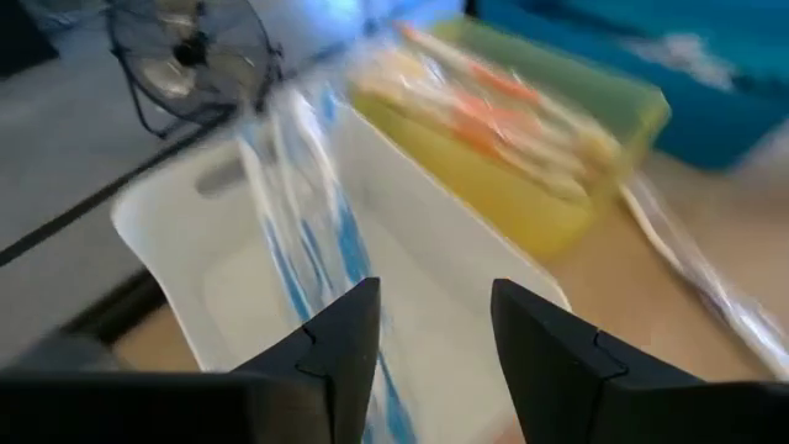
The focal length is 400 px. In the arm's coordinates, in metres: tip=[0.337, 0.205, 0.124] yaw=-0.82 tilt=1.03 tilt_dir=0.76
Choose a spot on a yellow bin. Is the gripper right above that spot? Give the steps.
Yellow bin: at (538, 220)
Spot straight below the gripper: (420, 415)
Offset right in the image ≈ 0.072 m
Offset up in the image ≈ 0.098 m
Image right, in the arm's axes = (cos(yaw), sin(yaw)) = (cos(-0.82), sin(-0.82)) = (0.682, -0.731)
Image up, in the arm's axes = (-sin(yaw), cos(yaw)) = (0.731, 0.682)
Move = offset right × image right + offset up × image up = 0.072 × (0.682, -0.731) + 0.098 × (0.731, 0.682) = (0.121, 0.014) m
New position = tip + move = (0.337, 0.205) + (0.121, 0.014) = (0.458, 0.219) m
Length of the move = √(0.121² + 0.014²) = 0.122 m
Lined up (within 0.02 m)? 0.122 ≥ 0.02, so no
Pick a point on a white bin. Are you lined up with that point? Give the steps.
White bin: at (185, 220)
Spot straight below the gripper: (420, 415)
Offset right in the image ≈ -0.133 m
Offset up in the image ≈ 0.091 m
Image right, in the arm's axes = (cos(yaw), sin(yaw)) = (cos(-0.82), sin(-0.82)) = (0.682, -0.731)
Image up, in the arm's axes = (-sin(yaw), cos(yaw)) = (0.731, 0.682)
Move = offset right × image right + offset up × image up = -0.133 × (0.682, -0.731) + 0.091 × (0.731, 0.682) = (-0.024, 0.159) m
New position = tip + move = (0.337, 0.205) + (-0.024, 0.159) = (0.313, 0.364) m
Length of the move = √((-0.024)² + 0.159²) = 0.161 m
Lined up (within 0.02 m)? 0.161 ≥ 0.02, so no
